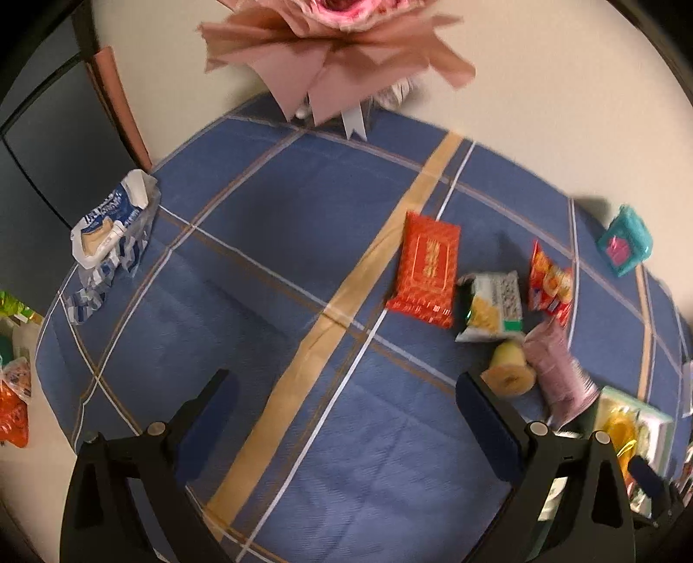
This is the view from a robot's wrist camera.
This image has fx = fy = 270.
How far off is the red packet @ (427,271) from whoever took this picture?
It's about 232mm away.
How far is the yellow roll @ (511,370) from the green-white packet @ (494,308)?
I'd say 57mm.
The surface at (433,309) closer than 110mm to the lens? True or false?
False
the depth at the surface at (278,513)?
153mm.
